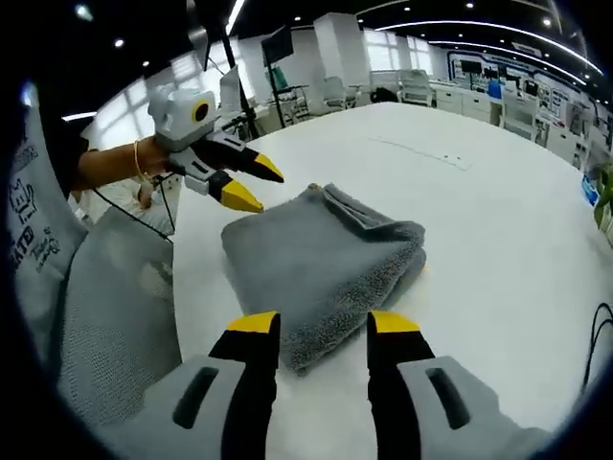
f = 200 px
Of pixel x=475, y=180 and pixel x=294, y=110, which one is farther from the camera?
=> Pixel x=294, y=110
depth from camera for pixel x=225, y=220
Use mm.
=> 353 mm
Is the gap between the camera and pixel x=315, y=123 smaller than 2000 mm? Yes or no?
=> Yes
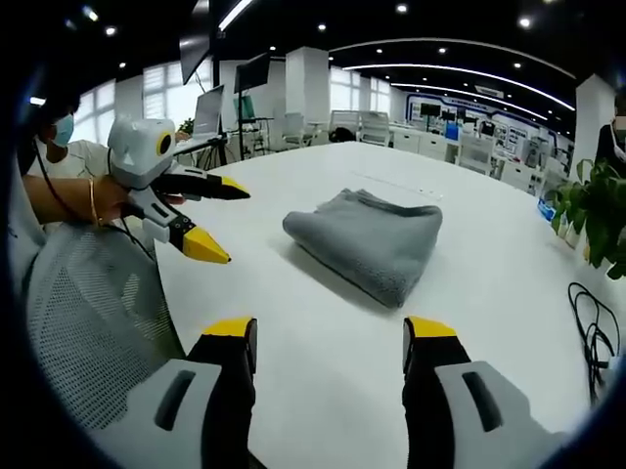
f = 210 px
Of pixel x=272, y=250 and pixel x=384, y=100, which one is farther from the camera?
=> Pixel x=384, y=100
depth from camera for pixel x=344, y=82
Use mm.
=> 5106 mm
Is the gap between the camera and pixel x=384, y=210 smaller than 150 mm? Yes or no?
=> No
